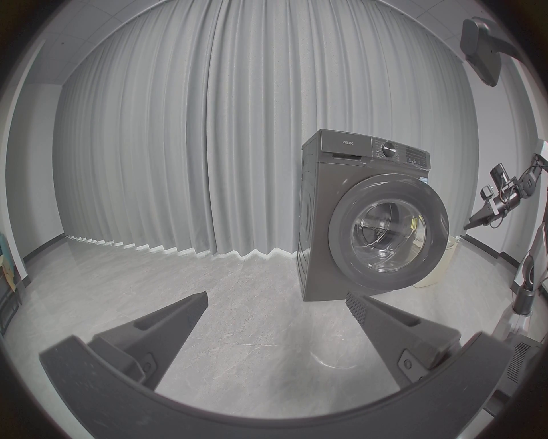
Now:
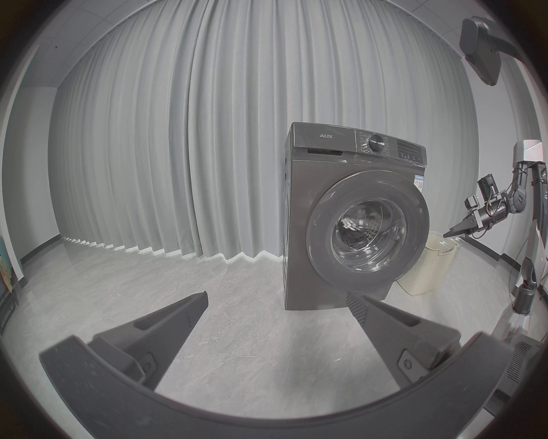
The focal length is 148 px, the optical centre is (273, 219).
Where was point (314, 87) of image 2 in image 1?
[326, 93]
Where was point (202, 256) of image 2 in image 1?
[216, 253]
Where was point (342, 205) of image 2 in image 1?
[361, 206]
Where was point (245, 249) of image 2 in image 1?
[259, 246]
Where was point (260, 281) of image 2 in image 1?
[276, 275]
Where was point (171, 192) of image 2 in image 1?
[188, 190]
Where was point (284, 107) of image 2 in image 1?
[299, 111]
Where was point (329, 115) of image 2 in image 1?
[341, 120]
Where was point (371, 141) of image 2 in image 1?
[384, 148]
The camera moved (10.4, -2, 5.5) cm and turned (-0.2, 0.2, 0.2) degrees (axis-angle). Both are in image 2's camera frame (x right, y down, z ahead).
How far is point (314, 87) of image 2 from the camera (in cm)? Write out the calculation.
Same point in image 1: (326, 93)
Lens distortion: too large to triangulate
Depth ≈ 77.1 cm
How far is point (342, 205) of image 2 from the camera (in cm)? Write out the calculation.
Same point in image 1: (361, 206)
Lens distortion: too large to triangulate
Depth ≈ 48.4 cm
